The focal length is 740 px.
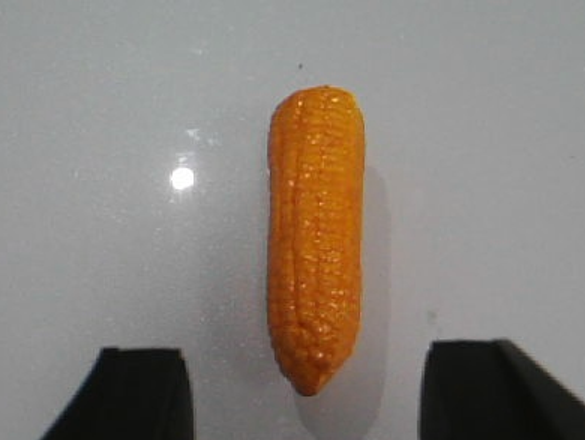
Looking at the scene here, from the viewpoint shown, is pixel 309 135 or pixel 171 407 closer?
pixel 171 407

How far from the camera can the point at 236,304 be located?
0.330m

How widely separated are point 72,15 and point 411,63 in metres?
0.192

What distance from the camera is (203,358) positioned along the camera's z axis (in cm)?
32.0

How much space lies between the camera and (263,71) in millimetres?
389

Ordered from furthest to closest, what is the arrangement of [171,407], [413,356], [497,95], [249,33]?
[249,33] > [497,95] > [413,356] > [171,407]

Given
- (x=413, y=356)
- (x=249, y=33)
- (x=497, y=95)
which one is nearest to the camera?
(x=413, y=356)

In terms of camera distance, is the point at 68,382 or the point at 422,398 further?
the point at 68,382

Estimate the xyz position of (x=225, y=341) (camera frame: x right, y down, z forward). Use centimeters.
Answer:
(-2.9, 5.3, 32.3)

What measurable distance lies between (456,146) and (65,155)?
19.5cm

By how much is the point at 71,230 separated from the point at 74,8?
0.142 m

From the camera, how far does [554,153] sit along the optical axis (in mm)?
354

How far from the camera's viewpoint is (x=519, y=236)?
0.336 metres

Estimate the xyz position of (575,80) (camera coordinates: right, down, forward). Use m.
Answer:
(0.142, -0.070, 0.372)

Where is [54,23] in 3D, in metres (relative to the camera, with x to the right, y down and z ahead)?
(-0.133, -0.110, 0.413)

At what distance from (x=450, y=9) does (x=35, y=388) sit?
28.1cm

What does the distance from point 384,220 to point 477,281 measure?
1.97 inches

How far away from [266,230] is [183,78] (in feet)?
0.333

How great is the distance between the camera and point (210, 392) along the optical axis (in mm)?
314

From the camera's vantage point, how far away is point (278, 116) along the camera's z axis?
13.10 inches

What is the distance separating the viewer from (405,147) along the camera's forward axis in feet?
1.184

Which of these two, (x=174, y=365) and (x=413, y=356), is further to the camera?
(x=413, y=356)

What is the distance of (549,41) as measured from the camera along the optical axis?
15.14 inches
